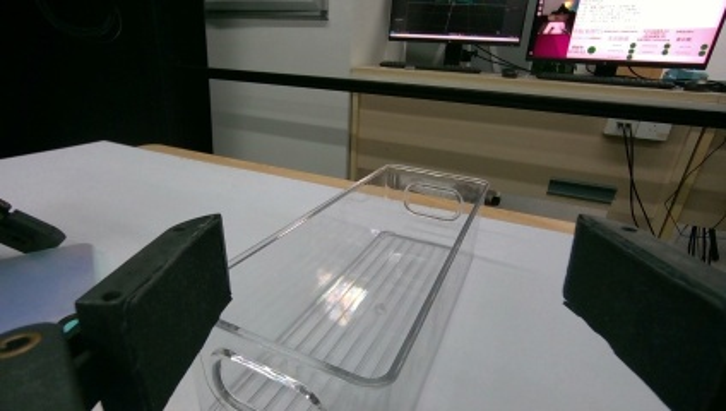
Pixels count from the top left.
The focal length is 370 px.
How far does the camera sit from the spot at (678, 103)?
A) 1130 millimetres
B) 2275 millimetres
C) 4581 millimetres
A
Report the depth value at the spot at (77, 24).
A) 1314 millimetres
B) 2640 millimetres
A
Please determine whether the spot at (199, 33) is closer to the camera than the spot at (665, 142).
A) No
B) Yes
A
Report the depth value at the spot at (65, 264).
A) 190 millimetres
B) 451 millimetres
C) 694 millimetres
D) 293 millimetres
D
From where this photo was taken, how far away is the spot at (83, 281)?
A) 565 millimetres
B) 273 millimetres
B
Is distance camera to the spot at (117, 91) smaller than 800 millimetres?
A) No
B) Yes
A
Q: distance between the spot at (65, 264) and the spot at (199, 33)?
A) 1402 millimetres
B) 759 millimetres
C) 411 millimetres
A
